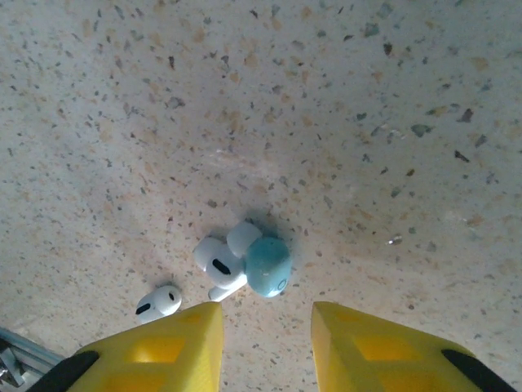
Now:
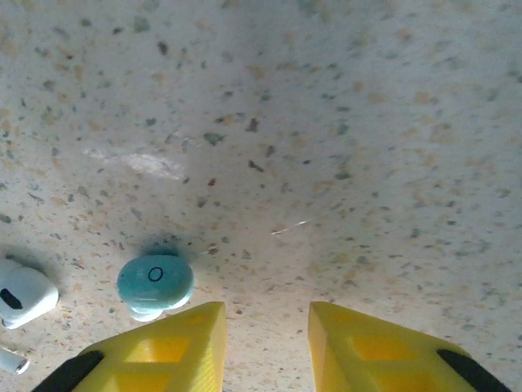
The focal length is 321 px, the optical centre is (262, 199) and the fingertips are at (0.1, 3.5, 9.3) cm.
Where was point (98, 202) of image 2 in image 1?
[294, 191]
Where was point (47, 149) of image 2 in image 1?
[262, 144]
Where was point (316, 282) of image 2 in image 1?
[508, 282]
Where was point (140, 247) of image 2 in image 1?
[324, 234]
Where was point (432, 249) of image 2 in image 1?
out of view
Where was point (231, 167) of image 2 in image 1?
[434, 157]
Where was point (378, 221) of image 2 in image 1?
out of view
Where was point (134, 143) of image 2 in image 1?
[340, 136]
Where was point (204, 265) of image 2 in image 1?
[384, 255]
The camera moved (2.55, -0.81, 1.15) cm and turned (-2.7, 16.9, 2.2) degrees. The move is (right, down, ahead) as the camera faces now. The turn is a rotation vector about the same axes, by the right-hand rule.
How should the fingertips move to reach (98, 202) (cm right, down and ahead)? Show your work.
In image 1: (294, 191)
Lens distortion: small
With the camera's turn undone = (294, 191) rotated by (2.7, -16.9, -2.2) degrees = (198, 176)
Parallax in x = 198 − 98 = 100 px
Pixels from centre = 198 − 262 = -64 px
Depth = (focal length × move right − pixels from centre × move ahead) ÷ parallax = (321 × 2.55 − (-64) × 1.15) ÷ 100 = (818.55 − (-73.6)) ÷ 100 = 892.15 ÷ 100 = 8.9 cm
Right of the camera = (x − centre x) × depth ÷ focal length = (98 − 262) × 8.9 ÷ 321 = -4.5 cm
Down from the camera = (y − centre y) × depth ÷ focal length = (202 − 199) × 8.9 ÷ 321 = 0.1 cm
From the fingertips = (right, down, depth) − fingertips = (-4.5, 0.1, 8.9) − (0.1, 3.5, 9.3) = (-4.6, -3.4, -0.4) cm
Between the fingers? no
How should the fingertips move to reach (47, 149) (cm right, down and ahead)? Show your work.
In image 1: (262, 144)
Lens distortion: small
With the camera's turn undone = (262, 144) rotated by (2.7, -16.9, -2.2) degrees = (161, 127)
Parallax in x = 161 − 47 = 114 px
Pixels from centre = 161 − 262 = -101 px
Depth = (focal length × move right − pixels from centre × move ahead) ÷ parallax = (321 × 2.55 − (-101) × 1.15) ÷ 114 = (818.55 − (-116.15)) ÷ 114 = 934.7 ÷ 114 = 8.2 cm
Right of the camera = (x − centre x) × depth ÷ focal length = (47 − 262) × 8.2 ÷ 321 = -5.5 cm
Down from the camera = (y − centre y) × depth ÷ focal length = (149 − 199) × 8.2 ÷ 321 = -1.3 cm
From the fingertips = (right, down, depth) − fingertips = (-5.5, -1.3, 8.2) − (0.1, 3.5, 9.3) = (-5.6, -4.8, -1.1) cm
Between the fingers? no
